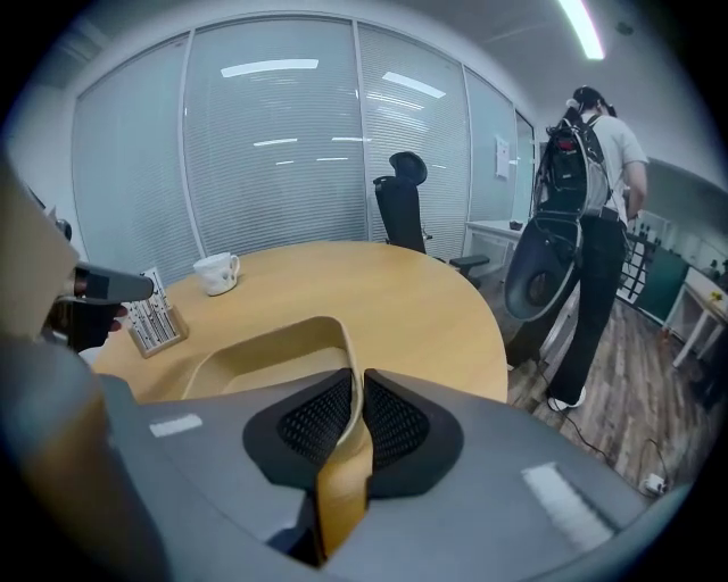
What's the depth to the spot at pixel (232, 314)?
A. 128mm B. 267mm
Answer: B. 267mm
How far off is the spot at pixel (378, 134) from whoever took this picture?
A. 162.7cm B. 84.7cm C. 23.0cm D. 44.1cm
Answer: B. 84.7cm
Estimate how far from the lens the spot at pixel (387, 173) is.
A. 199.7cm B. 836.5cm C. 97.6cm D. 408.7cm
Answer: C. 97.6cm
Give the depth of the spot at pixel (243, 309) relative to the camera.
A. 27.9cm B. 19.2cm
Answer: A. 27.9cm
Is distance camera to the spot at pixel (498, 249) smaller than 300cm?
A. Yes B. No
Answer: A. Yes
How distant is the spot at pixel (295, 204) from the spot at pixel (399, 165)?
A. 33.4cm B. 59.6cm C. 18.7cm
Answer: B. 59.6cm
